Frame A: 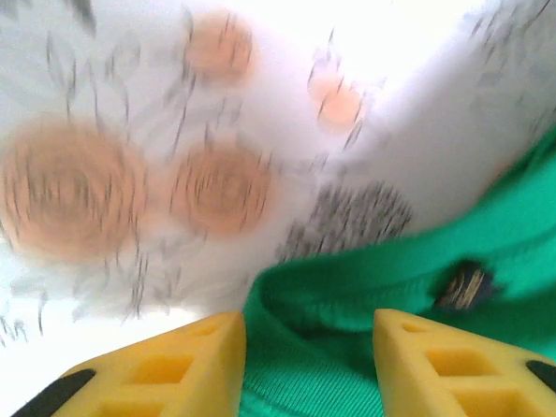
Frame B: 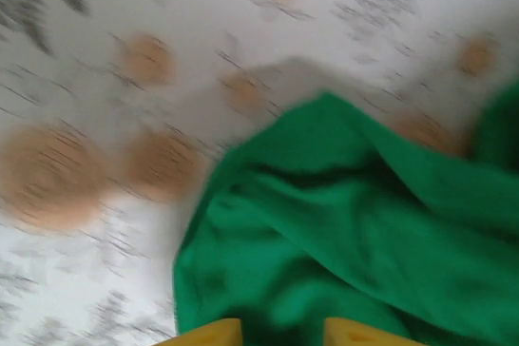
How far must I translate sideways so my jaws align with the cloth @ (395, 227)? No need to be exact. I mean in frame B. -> right: 4 cm
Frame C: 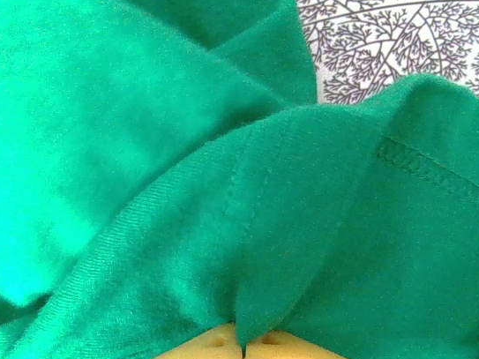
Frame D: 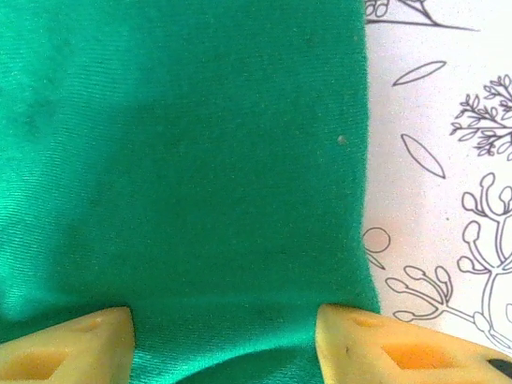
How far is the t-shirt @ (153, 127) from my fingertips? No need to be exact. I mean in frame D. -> 5 cm
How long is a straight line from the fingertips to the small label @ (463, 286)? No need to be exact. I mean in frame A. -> 6 cm
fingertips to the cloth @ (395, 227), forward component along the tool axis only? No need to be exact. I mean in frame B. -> 5 cm
